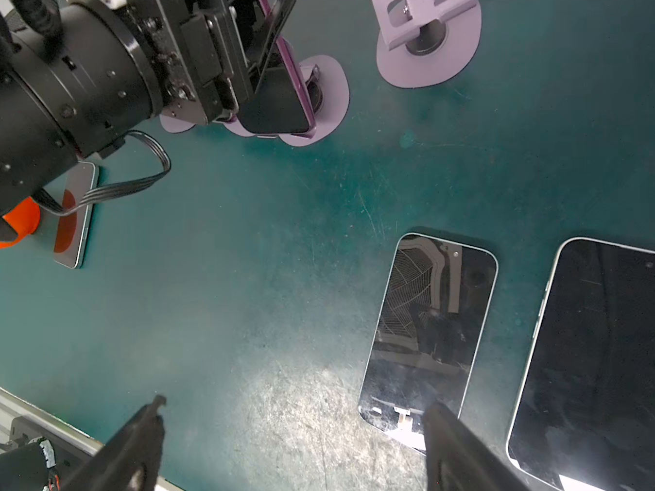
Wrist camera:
pixel (x=176, y=426) distance from pixel (x=316, y=132) (inches): 13.1
depth at pixel (x=316, y=132) (inches): 12.5
pixel (x=489, y=407) range from camera (inches): 9.8
est. distance pixel (x=489, y=407) to pixel (x=507, y=287) (inches): 3.1
pixel (x=152, y=196) camera depth (inches): 15.8
closer to camera (pixel (x=176, y=426) vs pixel (x=370, y=233)): pixel (x=370, y=233)
